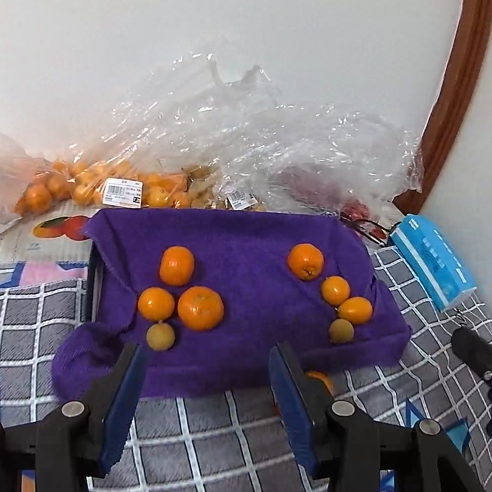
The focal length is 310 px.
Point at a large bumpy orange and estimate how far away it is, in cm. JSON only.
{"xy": [305, 260], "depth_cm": 33.4}
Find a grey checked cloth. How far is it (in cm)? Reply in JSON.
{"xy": [208, 489], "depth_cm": 18.7}
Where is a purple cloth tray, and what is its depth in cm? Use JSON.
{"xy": [241, 251], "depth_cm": 37.4}
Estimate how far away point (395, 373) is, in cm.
28.1
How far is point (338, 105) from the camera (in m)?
0.457
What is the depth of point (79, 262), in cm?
32.2
